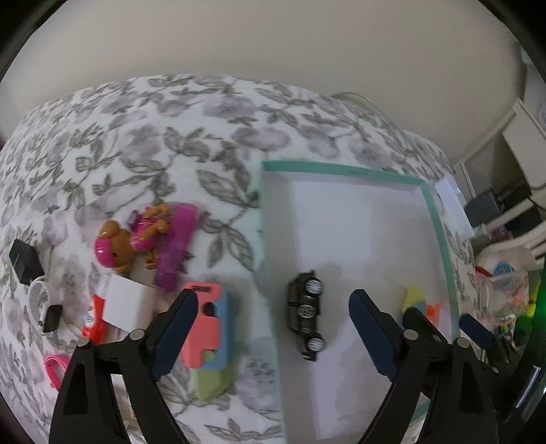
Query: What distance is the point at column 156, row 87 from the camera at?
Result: About 25.4 cm.
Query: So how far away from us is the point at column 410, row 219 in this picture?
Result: About 23.2 cm.
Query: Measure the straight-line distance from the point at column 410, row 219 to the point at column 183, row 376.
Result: About 30.8 cm.
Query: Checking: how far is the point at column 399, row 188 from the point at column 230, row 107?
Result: About 25.7 cm.
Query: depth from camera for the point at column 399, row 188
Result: About 24.1 cm.
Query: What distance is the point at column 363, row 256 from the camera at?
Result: About 20.2 cm.
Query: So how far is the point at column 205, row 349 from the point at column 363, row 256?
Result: About 17.1 cm.
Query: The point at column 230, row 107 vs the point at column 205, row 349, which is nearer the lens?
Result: The point at column 205, row 349.
